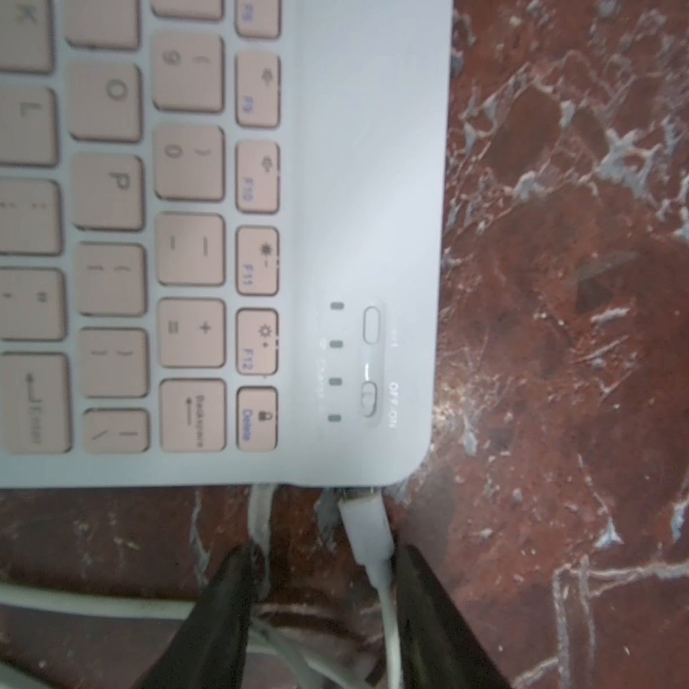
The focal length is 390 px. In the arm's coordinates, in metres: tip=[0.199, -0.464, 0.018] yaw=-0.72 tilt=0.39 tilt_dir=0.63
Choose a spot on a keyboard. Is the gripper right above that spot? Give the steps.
Keyboard: pixel (107, 209)
Where the gripper would land: (321, 551)
Gap right in the picture ≈ -0.046 m
Gap up in the picture ≈ 0.078 m
Picture right, in the arm's axes = (cos(yaw), sin(yaw)) = (cos(-0.72), sin(-0.72)) = (0.752, -0.659)
Picture up, in the arm's axes = (-sin(yaw), cos(yaw)) = (0.659, 0.752)
Move = gap right × picture right + gap up × picture up = -0.046 × (0.752, -0.659) + 0.078 × (0.659, 0.752) = (0.017, 0.089) m
Target = tip + move = (0.199, -0.464) + (0.017, 0.089) = (0.216, -0.375) m
Distance to move = √(0.017² + 0.089²) = 0.091 m
Lined up (within 0.02 m)? 0.091 ≥ 0.02, so no
